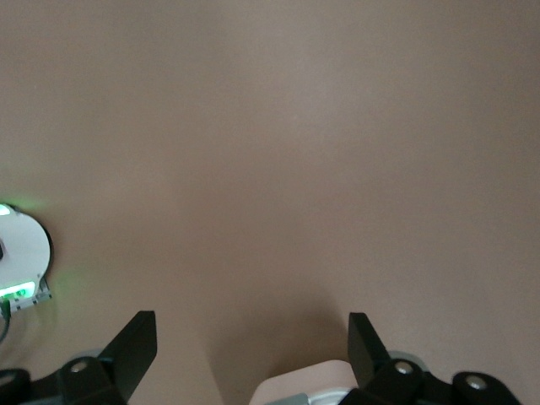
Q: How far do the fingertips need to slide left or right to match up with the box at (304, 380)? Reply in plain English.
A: Approximately 6 cm right.
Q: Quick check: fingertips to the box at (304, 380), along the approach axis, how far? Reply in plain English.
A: 31 cm.
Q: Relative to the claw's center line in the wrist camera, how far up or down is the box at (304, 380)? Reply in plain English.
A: Target offset 23 cm down.
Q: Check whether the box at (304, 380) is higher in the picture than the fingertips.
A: No.
